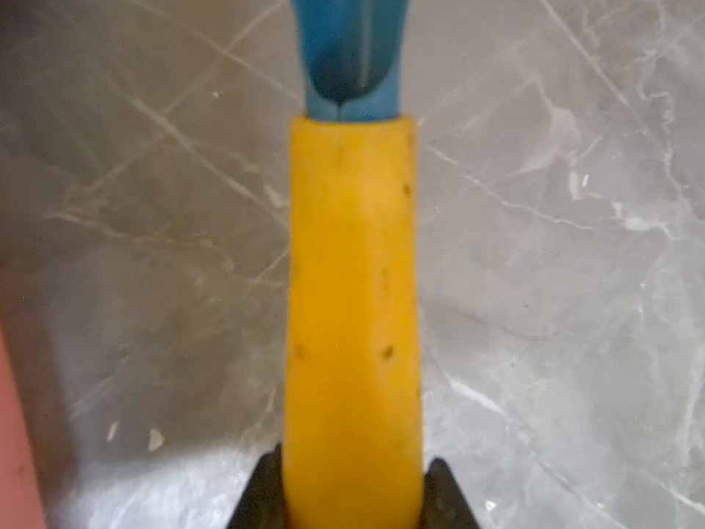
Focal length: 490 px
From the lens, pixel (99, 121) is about 0.103 m away.
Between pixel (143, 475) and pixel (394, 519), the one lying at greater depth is pixel (143, 475).
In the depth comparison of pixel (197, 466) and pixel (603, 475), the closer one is pixel (197, 466).
